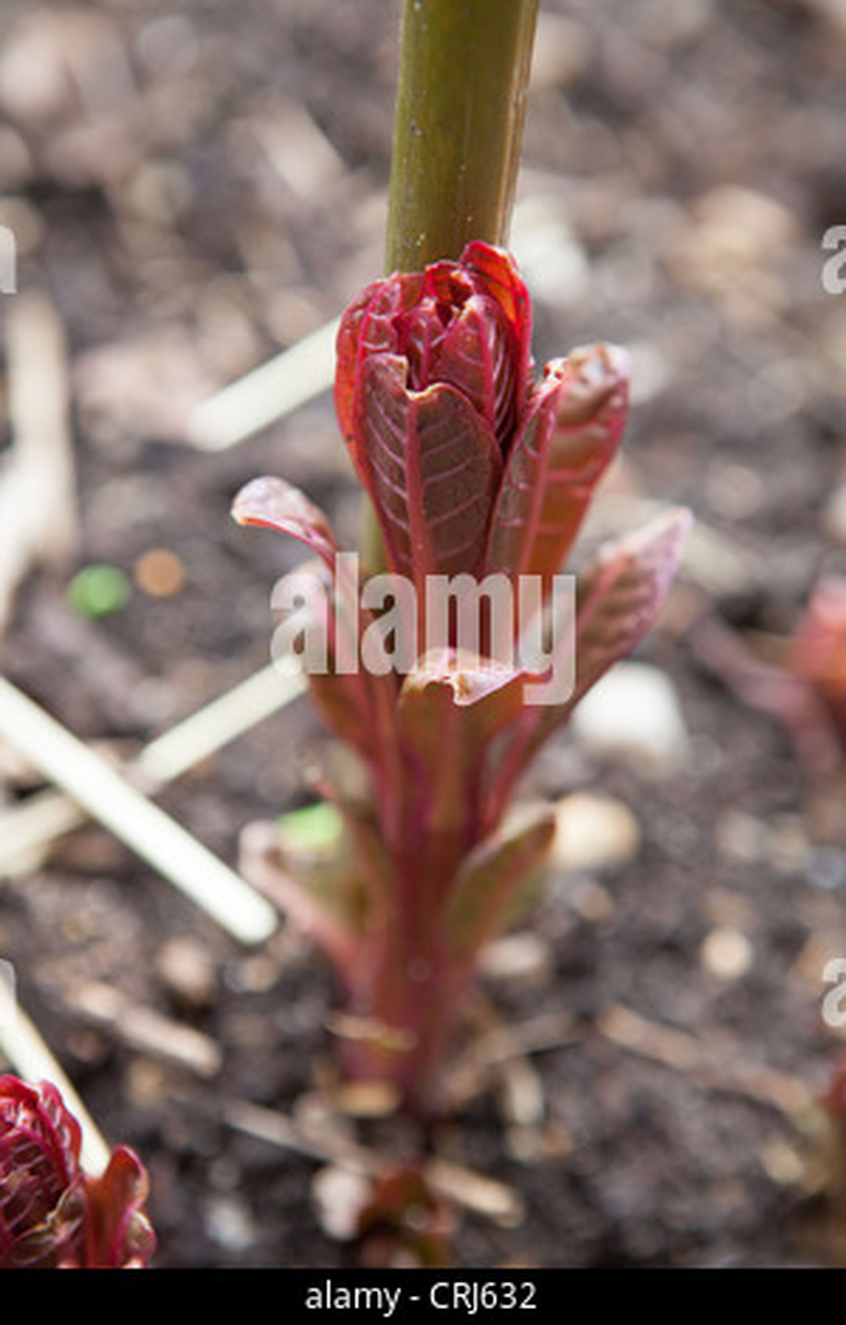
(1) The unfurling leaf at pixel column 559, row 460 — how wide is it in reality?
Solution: about 1.0 cm
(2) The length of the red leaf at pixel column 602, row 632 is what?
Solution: about 4.1 cm
